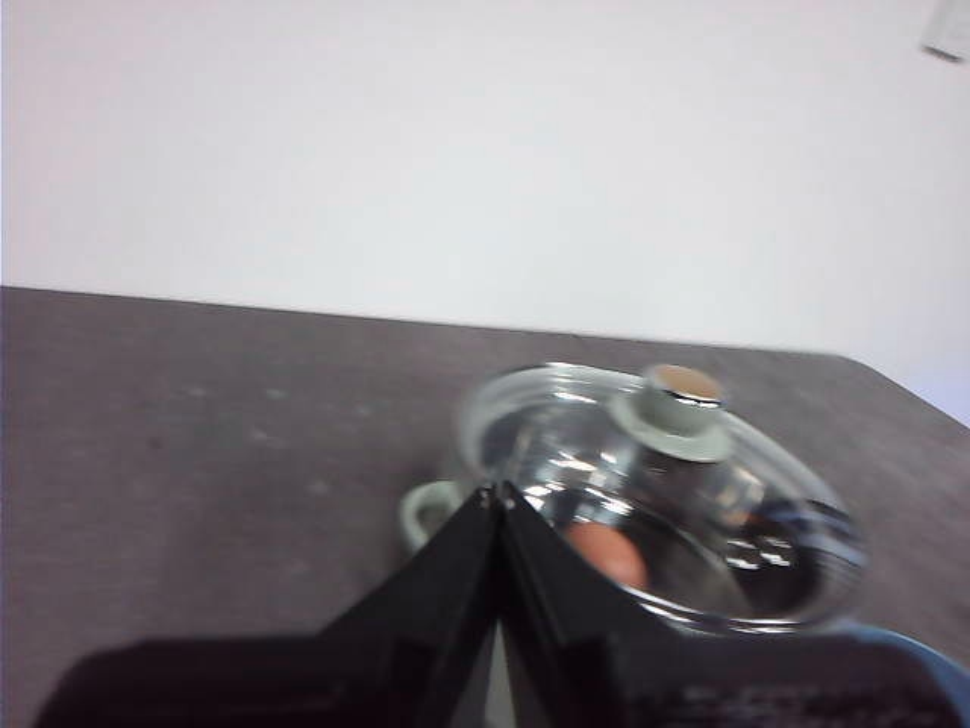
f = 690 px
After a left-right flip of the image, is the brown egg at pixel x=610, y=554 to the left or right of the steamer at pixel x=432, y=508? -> left
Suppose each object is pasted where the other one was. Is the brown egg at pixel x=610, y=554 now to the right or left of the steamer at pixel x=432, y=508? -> left
